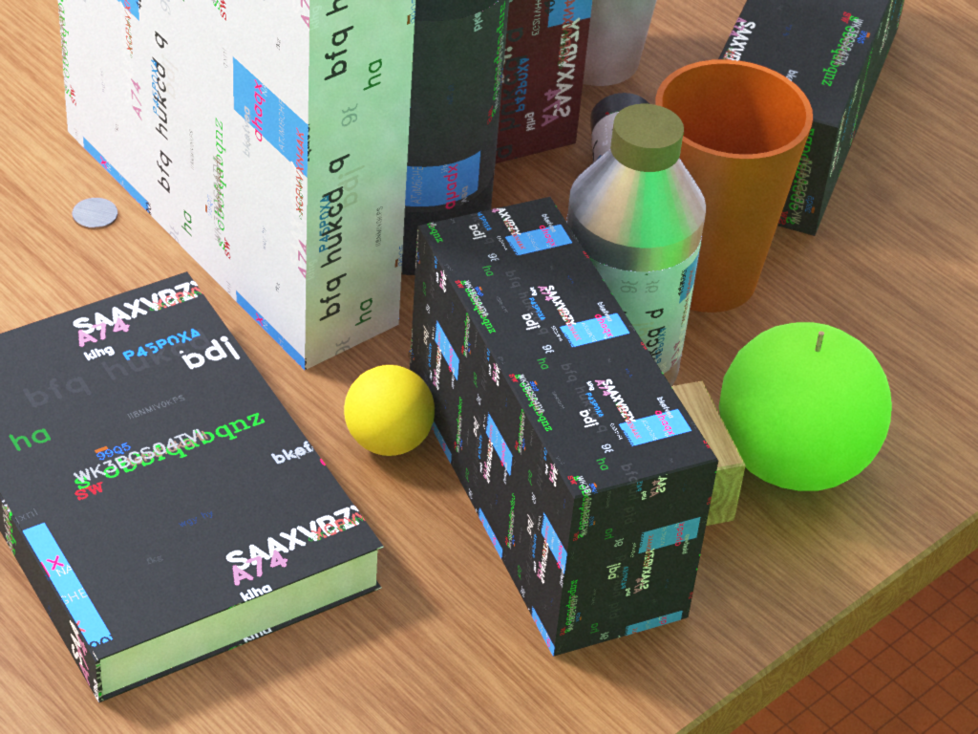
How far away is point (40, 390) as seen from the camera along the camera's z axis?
102.5cm

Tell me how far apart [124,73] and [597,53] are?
0.259m

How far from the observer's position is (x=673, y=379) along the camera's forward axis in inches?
42.89

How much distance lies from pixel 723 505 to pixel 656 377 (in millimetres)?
95

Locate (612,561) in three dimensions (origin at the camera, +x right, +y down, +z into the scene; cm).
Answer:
(4.9, 7.8, 94.3)

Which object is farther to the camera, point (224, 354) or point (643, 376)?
point (224, 354)

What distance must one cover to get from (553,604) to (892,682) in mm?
1028

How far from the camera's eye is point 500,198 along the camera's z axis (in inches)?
46.35

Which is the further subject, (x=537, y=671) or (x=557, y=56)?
(x=557, y=56)

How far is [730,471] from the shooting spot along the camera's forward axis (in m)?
1.007

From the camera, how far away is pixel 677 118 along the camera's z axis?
1007mm

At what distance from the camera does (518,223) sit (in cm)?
101.5

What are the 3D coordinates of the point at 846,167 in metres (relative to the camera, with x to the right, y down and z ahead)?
(0.184, -0.102, 1.212)

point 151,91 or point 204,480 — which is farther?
point 151,91

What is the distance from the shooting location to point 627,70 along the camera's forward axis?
1.246 metres

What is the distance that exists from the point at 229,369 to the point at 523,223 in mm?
146

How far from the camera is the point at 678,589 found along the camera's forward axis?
38.36 inches
